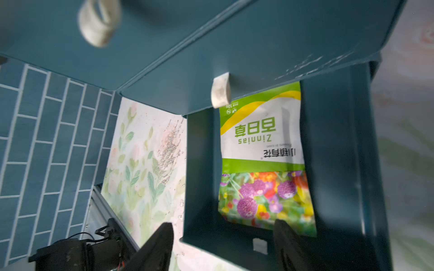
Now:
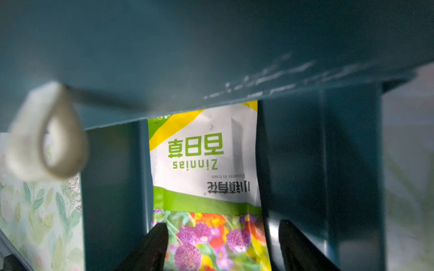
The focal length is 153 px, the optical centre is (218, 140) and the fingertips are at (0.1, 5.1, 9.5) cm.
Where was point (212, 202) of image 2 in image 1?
[267, 163]
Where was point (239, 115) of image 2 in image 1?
[287, 105]
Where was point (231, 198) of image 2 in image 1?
[281, 159]
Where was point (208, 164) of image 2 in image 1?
[264, 138]
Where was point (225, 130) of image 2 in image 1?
[276, 115]
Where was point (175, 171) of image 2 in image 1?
[240, 145]
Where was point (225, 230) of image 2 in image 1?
[277, 183]
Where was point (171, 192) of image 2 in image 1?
[236, 160]
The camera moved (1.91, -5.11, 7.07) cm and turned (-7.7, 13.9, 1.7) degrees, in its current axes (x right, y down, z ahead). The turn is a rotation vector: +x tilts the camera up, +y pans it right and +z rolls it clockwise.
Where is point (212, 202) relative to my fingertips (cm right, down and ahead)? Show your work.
In image 1: (267, 163)
Lens distortion: small
Corrected for the turn = (267, 163) rotated by (7.7, -13.9, -1.7) degrees = (228, 141)
Shift in y = 141 - 202 = -61 px
Pixels from centre = 141 - 140 = 1 px
Depth = (focal length · move down - pixels from centre · move ahead) / shift = (153 · (-5.11) - 1 · 7.07) / (-61) = (-781.83 - 7.07) / (-61) = -788.9 / (-61) = 12.9 cm
Right of the camera ≈ -0.5 cm
Down from the camera ≈ 4.9 cm
From the fingertips = (right, down, depth) - fingertips = (-0.5, 4.9, 12.9) - (0.1, 5.1, 9.5) = (-0.6, -0.2, 3.4) cm
Between the fingers? no
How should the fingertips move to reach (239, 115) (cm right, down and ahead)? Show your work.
In image 1: (287, 105)
Lens distortion: small
Corrected for the turn = (287, 105) rotated by (7.7, -13.9, -1.7) degrees = (246, 85)
Shift in y = 85 - 115 = -30 px
Pixels from centre = 85 - 140 = -55 px
Depth = (focal length · move down - pixels from centre · move ahead) / shift = (153 · (-5.11) - (-55) · 7.07) / (-30) = (-781.83 - (-388.85)) / (-30) = -392.98 / (-30) = 13.1 cm
Right of the camera ≈ 1.7 cm
Down from the camera ≈ -1.9 cm
From the fingertips = (right, down, depth) - fingertips = (1.7, -1.9, 13.1) - (0.1, 5.1, 9.5) = (1.6, -7.0, 3.6) cm
Between the fingers? no
